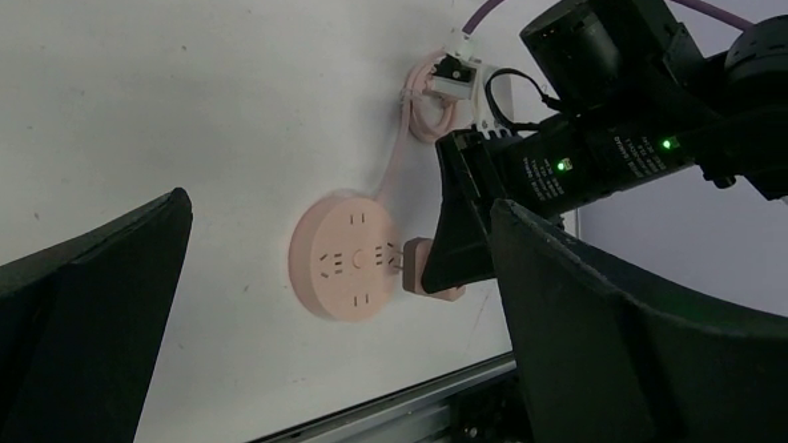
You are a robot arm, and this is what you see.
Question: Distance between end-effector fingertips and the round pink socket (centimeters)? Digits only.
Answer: 27.3

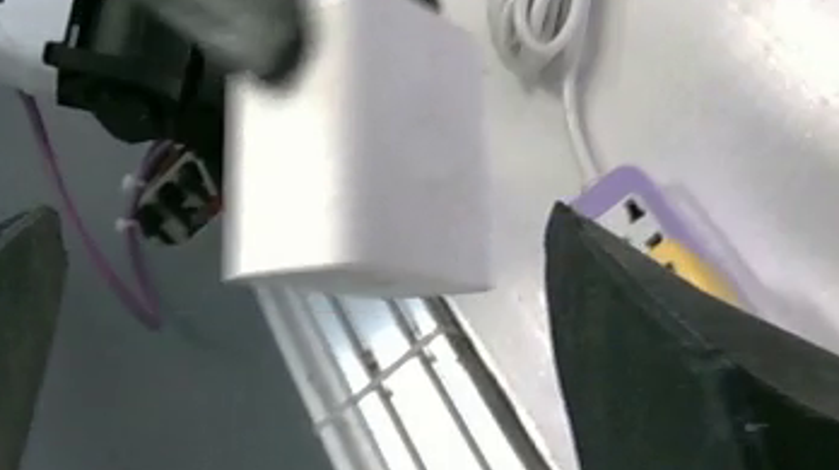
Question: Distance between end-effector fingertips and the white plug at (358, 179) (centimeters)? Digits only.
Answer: 1.7

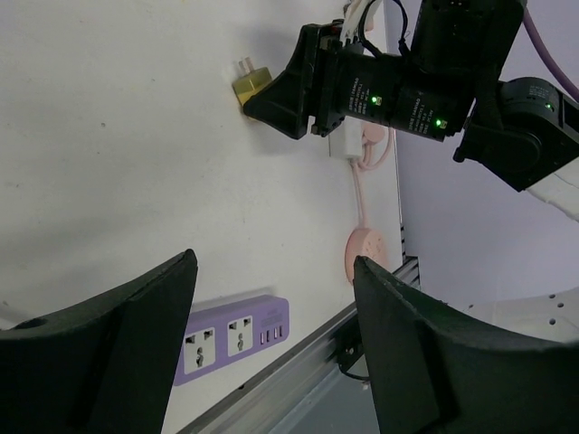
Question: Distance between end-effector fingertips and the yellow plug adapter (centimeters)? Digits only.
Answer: 28.2

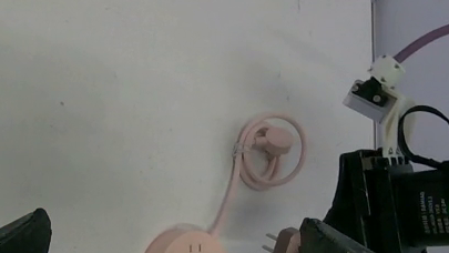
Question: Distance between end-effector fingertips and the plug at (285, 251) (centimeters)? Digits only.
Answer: 25.4

